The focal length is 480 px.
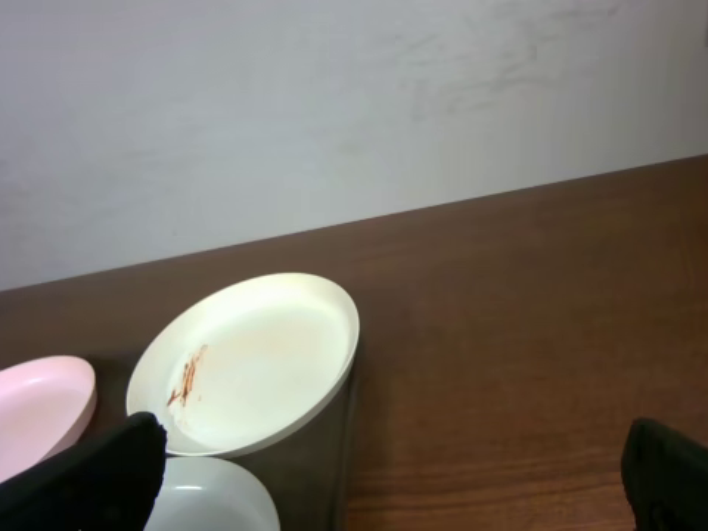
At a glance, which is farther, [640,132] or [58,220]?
[58,220]

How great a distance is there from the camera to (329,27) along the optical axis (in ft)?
1.736

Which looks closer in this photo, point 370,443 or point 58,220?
point 370,443

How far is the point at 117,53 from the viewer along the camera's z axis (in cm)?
56.4

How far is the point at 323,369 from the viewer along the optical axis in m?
0.381

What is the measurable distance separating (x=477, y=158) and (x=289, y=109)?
23.4 cm

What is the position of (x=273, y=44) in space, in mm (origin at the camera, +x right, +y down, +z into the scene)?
(-89, -248, 543)

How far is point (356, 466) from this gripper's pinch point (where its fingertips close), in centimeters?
22.1

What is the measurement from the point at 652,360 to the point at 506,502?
143 mm

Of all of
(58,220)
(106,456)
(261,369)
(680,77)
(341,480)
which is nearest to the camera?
(106,456)

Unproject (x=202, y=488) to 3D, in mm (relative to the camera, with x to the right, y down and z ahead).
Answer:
(-92, 137, 299)

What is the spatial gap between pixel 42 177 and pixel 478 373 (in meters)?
0.612

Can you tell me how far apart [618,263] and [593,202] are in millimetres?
130

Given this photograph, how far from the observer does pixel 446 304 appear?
421 millimetres

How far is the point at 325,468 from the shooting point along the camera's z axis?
11.92 inches

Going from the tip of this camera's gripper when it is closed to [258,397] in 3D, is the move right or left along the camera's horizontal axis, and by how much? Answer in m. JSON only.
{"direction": "left", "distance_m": 0.080}

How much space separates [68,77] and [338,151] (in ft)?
1.066

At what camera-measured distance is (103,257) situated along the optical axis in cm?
69.7

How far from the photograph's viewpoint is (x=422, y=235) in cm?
54.9

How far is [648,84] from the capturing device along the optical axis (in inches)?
20.54

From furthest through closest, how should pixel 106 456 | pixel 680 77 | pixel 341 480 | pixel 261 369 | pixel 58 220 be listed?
pixel 58 220 > pixel 680 77 > pixel 261 369 > pixel 341 480 > pixel 106 456

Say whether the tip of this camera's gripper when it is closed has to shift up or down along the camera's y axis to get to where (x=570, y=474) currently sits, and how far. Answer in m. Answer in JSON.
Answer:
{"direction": "down", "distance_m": 0.080}

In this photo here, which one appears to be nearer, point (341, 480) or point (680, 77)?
point (341, 480)

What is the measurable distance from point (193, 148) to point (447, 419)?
46.7 cm

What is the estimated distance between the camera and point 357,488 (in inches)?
11.13

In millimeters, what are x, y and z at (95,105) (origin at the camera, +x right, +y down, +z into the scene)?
(-309, -192, 595)

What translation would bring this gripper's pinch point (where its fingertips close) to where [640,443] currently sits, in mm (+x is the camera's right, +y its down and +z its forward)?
(46, -1, -10)
